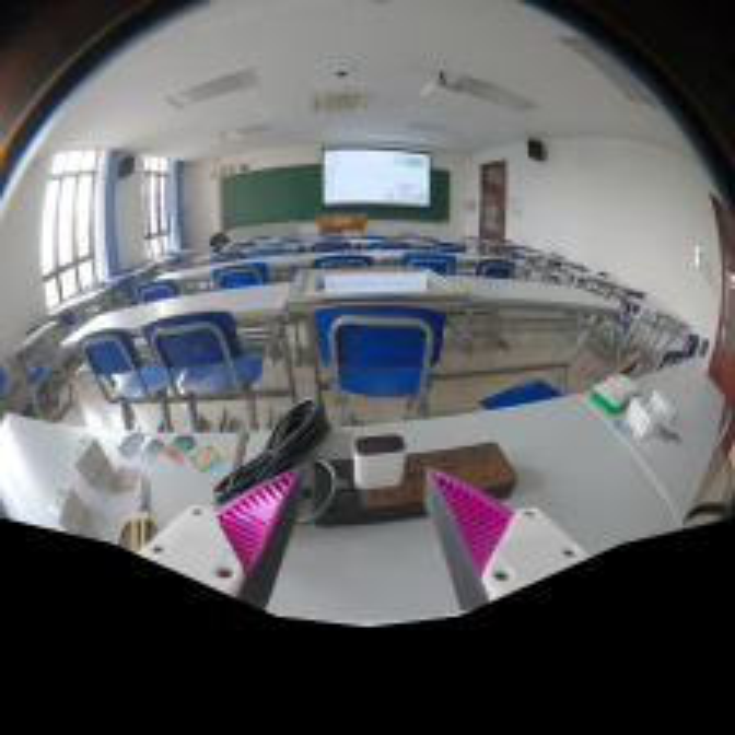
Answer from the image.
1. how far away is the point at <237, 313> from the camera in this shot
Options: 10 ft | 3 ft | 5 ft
3 ft
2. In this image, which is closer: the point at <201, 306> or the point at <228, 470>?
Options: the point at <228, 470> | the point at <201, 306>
the point at <228, 470>
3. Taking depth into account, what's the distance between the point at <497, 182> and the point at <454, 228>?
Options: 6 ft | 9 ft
6 ft
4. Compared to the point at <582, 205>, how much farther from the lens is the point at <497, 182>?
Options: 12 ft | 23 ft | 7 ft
7 ft
